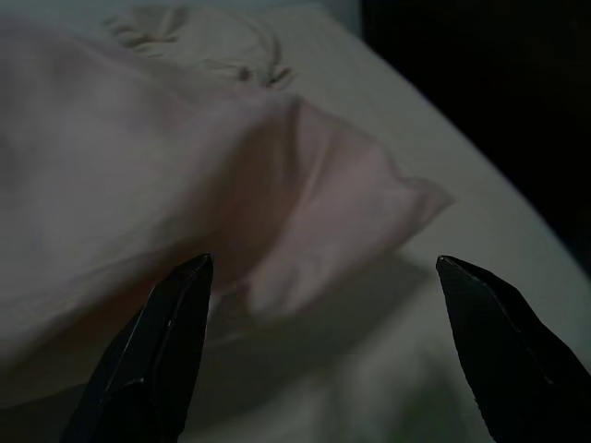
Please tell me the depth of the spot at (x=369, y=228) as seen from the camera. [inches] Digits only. 6.2
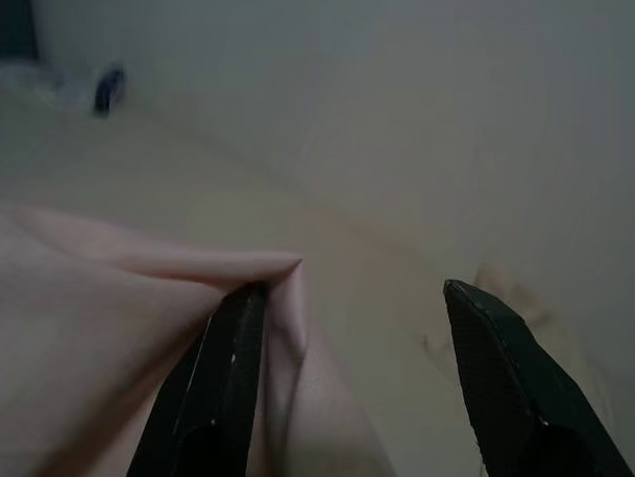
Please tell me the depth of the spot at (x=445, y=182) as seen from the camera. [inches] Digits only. 32.3
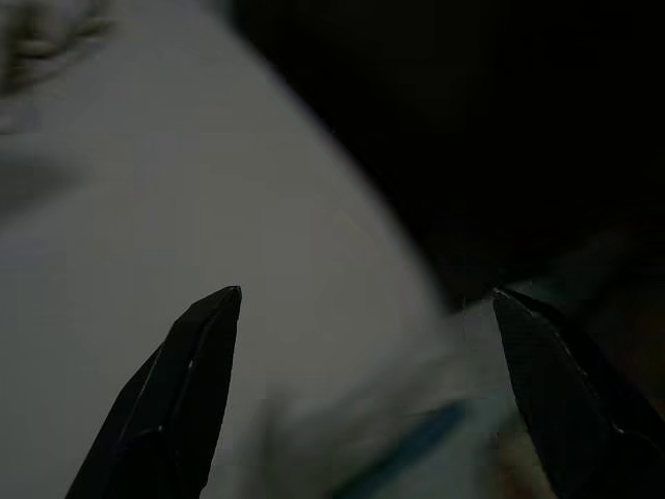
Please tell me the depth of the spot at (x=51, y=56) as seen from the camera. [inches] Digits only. 16.6
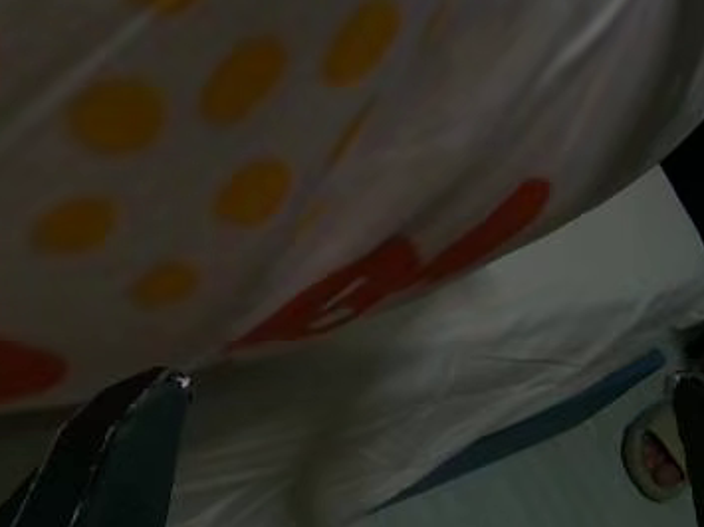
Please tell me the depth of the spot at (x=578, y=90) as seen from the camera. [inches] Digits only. 9.7
